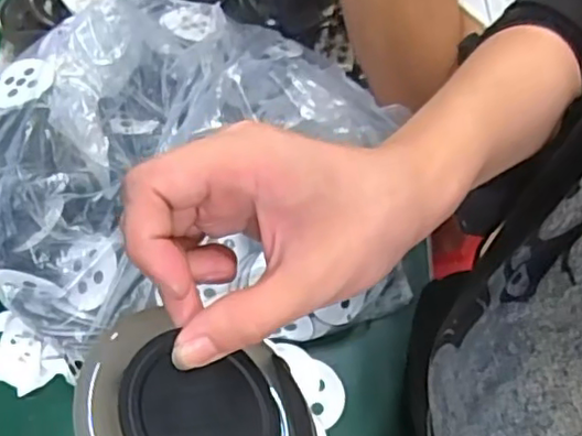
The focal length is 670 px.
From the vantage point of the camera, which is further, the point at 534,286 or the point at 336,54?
the point at 336,54

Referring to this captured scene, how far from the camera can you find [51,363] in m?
0.535

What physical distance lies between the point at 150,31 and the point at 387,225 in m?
0.412

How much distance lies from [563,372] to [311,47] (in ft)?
1.718

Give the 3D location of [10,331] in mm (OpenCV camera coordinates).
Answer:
(-237, 96, 544)

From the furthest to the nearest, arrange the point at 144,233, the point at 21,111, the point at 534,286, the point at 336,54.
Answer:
the point at 336,54, the point at 21,111, the point at 534,286, the point at 144,233

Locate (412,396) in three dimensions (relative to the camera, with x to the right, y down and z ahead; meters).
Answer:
(0.084, 0.125, 0.467)

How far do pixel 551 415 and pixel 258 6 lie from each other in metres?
0.583

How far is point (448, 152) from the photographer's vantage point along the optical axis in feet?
0.895

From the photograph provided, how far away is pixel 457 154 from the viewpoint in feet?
0.899

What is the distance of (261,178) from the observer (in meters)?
0.224

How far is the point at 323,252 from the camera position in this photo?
0.767 ft

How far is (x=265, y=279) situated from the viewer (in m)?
0.237

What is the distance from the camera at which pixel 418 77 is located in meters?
0.622

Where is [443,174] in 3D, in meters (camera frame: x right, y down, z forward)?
(0.058, -0.016, 0.267)

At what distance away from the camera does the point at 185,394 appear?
229mm

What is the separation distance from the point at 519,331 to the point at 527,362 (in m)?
0.017

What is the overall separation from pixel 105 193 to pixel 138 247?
1.048ft

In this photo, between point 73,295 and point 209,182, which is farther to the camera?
point 73,295

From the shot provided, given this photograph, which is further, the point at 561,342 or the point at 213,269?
the point at 561,342

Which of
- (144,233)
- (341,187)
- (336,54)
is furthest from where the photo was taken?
(336,54)

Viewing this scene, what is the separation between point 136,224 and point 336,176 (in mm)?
71

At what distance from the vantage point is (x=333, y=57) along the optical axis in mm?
737
